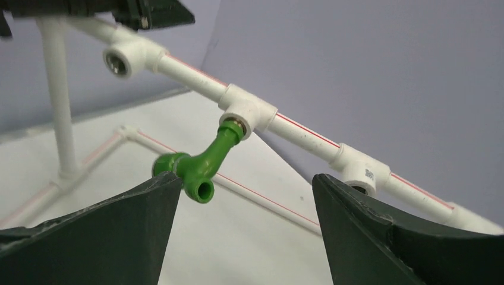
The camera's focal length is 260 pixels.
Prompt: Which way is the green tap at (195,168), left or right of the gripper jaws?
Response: Left.

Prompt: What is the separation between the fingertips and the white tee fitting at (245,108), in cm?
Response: Approximately 13.8 cm.

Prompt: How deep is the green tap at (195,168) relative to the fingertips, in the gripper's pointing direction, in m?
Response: Approximately 0.042 m.

